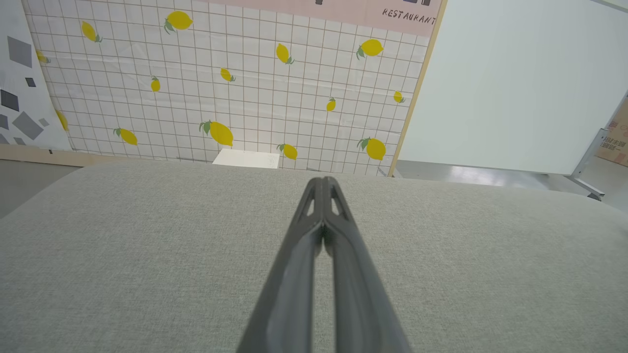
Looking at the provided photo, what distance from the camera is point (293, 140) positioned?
886 mm

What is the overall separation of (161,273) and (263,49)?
2.262 ft

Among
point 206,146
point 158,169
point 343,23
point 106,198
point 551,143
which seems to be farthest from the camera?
point 551,143

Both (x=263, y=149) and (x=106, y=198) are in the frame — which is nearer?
(x=106, y=198)

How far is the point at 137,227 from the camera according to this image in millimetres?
262

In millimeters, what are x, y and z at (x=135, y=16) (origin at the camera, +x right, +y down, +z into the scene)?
(-506, -434, 670)

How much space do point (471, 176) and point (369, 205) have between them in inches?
43.43

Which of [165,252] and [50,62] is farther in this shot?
[50,62]

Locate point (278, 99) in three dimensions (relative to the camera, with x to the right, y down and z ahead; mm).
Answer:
(-110, -231, 809)

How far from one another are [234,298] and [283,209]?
126 mm

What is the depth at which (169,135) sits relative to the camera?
2.816 ft

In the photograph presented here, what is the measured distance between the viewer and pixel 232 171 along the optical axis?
38.9 cm

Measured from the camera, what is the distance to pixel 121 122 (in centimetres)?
82.4

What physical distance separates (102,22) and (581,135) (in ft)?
6.53

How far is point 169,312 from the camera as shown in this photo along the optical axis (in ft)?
0.63

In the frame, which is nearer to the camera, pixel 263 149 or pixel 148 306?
pixel 148 306

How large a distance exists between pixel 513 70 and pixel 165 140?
1381 millimetres

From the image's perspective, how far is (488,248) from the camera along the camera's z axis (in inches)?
11.49

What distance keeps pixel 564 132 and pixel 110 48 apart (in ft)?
6.14

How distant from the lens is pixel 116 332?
0.17 metres

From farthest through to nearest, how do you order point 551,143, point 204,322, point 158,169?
point 551,143 > point 158,169 > point 204,322

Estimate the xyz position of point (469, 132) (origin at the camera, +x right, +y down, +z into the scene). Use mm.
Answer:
(712, -163, 1078)

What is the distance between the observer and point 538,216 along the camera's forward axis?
0.38m
